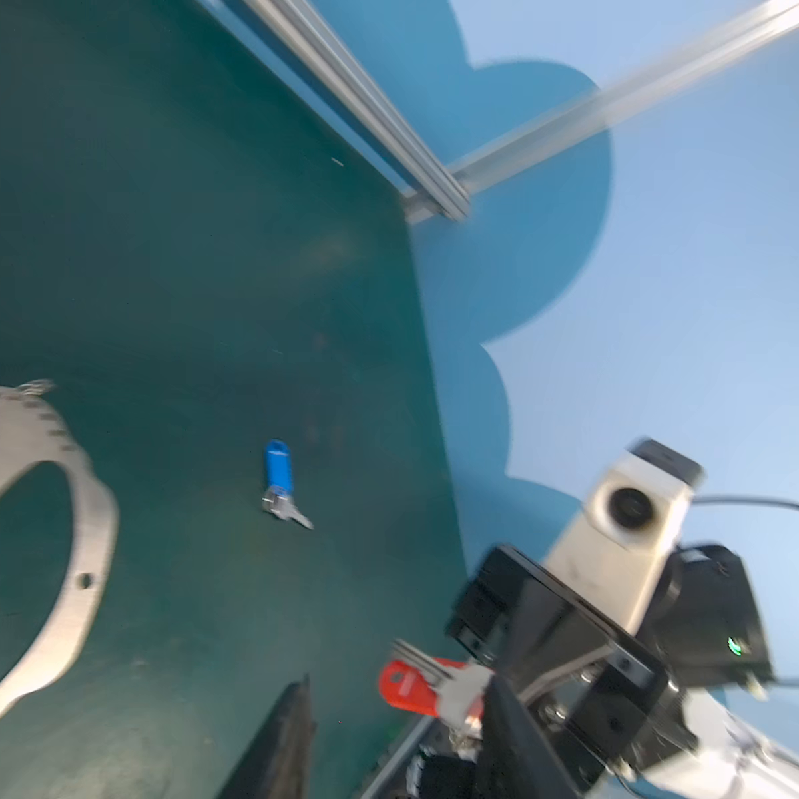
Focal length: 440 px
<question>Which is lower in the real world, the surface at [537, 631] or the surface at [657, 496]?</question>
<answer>the surface at [537, 631]</answer>
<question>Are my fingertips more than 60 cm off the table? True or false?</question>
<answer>false</answer>
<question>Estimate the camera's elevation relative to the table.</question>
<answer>30 cm</answer>
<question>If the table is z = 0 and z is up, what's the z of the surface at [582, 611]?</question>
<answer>26 cm</answer>
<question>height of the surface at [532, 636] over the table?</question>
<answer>24 cm</answer>
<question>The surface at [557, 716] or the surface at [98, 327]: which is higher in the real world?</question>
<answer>the surface at [557, 716]</answer>
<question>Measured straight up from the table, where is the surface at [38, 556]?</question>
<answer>0 cm</answer>
